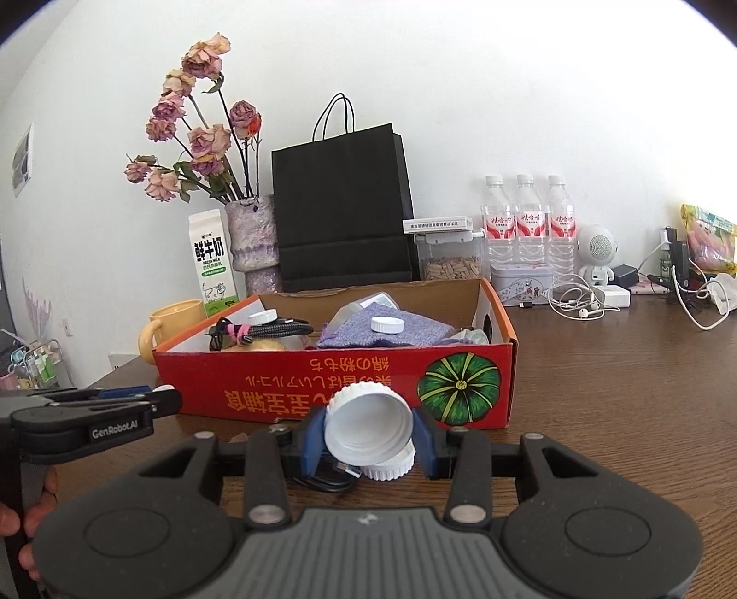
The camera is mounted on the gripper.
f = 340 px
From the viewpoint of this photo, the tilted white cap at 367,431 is 137 mm away.
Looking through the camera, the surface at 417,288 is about 440 mm away.
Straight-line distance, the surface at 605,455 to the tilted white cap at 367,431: 177 mm.
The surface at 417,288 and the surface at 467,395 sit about 231 mm from each other.
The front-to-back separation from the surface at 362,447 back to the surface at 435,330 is 172 mm.
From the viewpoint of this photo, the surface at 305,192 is 592 mm away.
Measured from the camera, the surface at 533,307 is 509 mm away.
